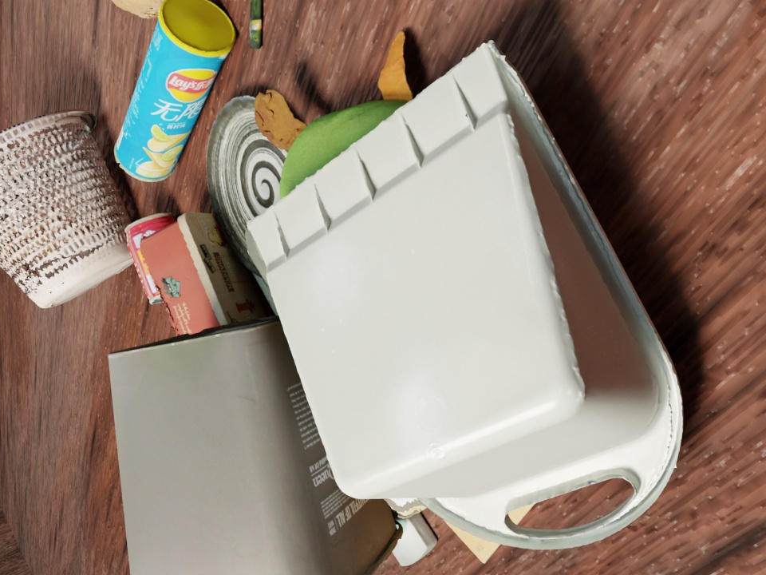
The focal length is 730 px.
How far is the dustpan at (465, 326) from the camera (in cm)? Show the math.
Opposite edges: (378, 124), (596, 541)
Actual size: about 29.5 cm
Apparent size = sqrt((596 - 378)^2 + (541 - 124)^2) = 471 px
Distance = focal length * actual size / apparent size = 730 * 29.5 / 471 = 45.7 cm
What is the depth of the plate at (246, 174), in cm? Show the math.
Opposite edges: (254, 98), (231, 246)
Actual size: about 14.6 cm
Apparent size = sqrt((254 - 231)^2 + (246 - 98)^2) = 150 px
Distance = focal length * actual size / apparent size = 730 * 14.6 / 150 = 71.1 cm
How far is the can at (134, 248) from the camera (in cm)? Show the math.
Opposite edges: (164, 212), (150, 303)
Actual size: about 11.0 cm
Apparent size = sqrt((164 - 150)^2 + (303 - 212)^2) = 92 px
Distance = focal length * actual size / apparent size = 730 * 11.0 / 92 = 87.3 cm
